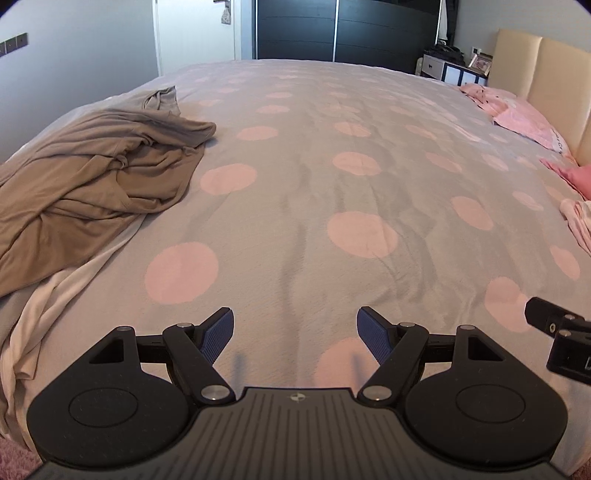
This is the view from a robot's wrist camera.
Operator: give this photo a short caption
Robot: robot gripper over a polka dot bed
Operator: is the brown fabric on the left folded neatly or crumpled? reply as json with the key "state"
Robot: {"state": "crumpled"}
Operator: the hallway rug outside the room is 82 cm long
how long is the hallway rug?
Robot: the hallway rug is 82 cm long.
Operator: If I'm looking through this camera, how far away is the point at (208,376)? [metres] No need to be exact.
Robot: 0.07 m.
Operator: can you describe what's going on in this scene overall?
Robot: a black gripper is held over a bed covered in a pale sheet with pink dots. a brown piece of fabric lies bunched up on the left, and some pink fabric sits on the right near a cream padded headboard. there's a white door and a dark cabinet or wardrobe in the background.
